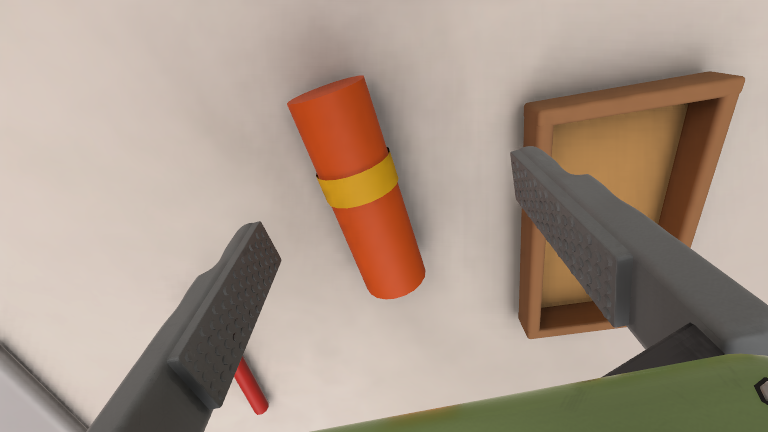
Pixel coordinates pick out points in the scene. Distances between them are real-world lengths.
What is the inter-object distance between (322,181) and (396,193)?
0.118ft

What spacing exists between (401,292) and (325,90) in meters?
0.11

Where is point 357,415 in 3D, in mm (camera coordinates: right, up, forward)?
(-23, -173, 301)

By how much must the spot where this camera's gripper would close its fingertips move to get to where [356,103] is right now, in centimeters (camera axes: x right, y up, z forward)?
(-1.2, 4.4, -0.2)

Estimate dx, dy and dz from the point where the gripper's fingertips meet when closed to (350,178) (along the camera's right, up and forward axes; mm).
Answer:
(-16, 14, 7)

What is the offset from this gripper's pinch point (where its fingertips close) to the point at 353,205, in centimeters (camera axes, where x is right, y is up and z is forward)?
(-1.5, 0.3, 1.4)

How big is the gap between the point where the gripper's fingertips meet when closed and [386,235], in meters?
0.03

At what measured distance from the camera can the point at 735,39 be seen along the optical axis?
0.531 feet

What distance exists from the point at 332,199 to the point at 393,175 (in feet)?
0.10

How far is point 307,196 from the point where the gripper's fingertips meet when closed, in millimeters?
69

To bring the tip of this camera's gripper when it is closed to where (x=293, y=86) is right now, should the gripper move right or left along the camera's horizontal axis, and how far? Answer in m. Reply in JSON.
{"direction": "left", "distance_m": 0.045}

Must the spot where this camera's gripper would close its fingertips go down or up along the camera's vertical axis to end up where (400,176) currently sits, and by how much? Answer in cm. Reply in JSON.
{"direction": "up", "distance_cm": 2.0}

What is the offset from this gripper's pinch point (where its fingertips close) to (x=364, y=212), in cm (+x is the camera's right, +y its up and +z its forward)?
(-1.0, -0.1, 1.7)

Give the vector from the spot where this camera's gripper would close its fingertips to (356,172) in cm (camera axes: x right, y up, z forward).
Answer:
(-1.3, 1.7, 0.7)

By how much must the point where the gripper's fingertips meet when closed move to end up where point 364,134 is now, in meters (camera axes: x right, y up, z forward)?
(-0.009, 0.033, 0.003)

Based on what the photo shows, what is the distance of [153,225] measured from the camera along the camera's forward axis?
8.12 inches

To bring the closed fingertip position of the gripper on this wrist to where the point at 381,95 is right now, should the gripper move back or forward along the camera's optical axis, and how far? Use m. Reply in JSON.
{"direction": "forward", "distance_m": 0.026}

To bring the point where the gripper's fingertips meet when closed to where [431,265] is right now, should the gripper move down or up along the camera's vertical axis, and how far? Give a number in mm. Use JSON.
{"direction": "down", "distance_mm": 34}

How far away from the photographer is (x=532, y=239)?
189 mm

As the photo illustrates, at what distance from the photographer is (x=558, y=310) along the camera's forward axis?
0.763 feet
